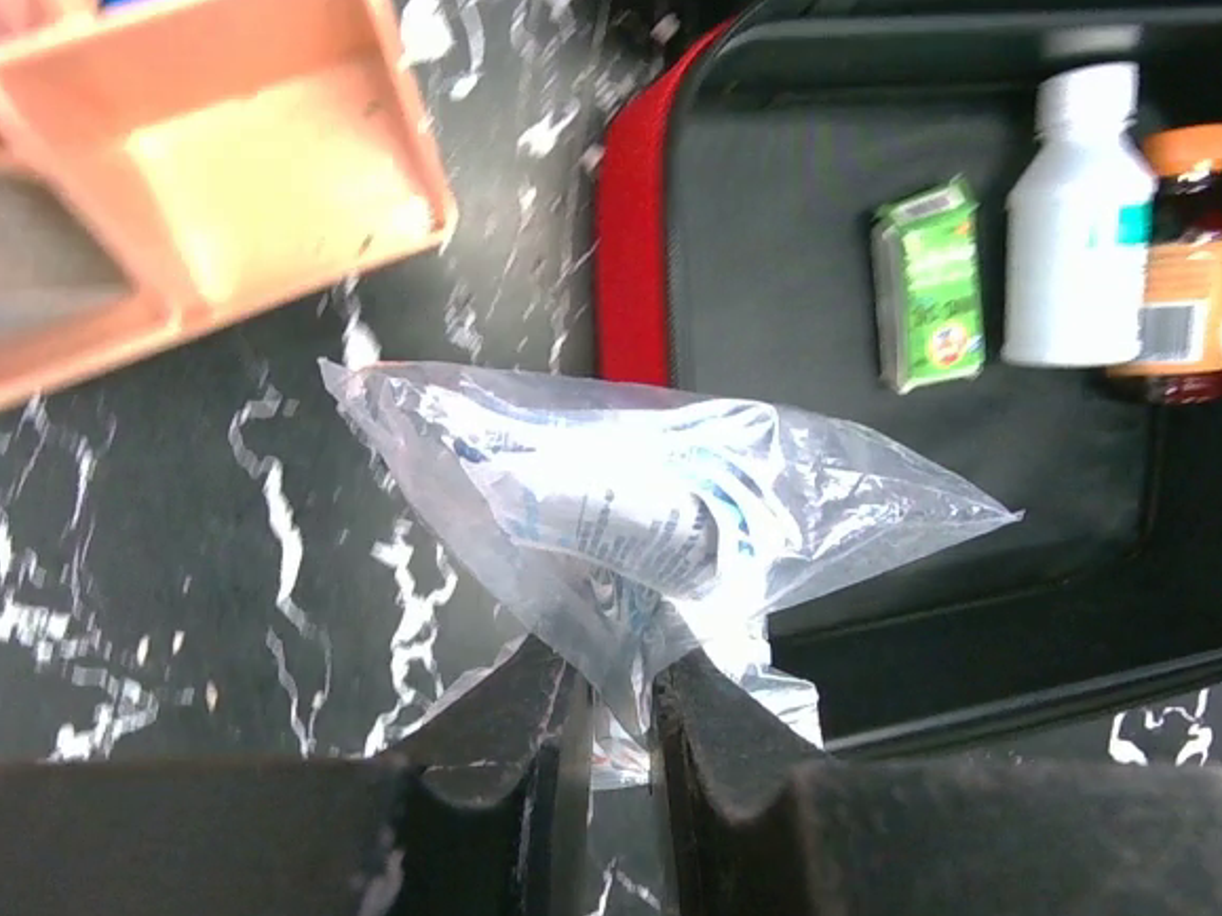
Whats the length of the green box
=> around 6.9cm
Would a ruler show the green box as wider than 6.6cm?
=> no
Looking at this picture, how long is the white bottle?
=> around 10.0cm
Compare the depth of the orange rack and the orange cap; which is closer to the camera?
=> the orange rack
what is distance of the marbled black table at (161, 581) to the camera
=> around 28.7cm
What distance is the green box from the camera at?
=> around 29.2cm
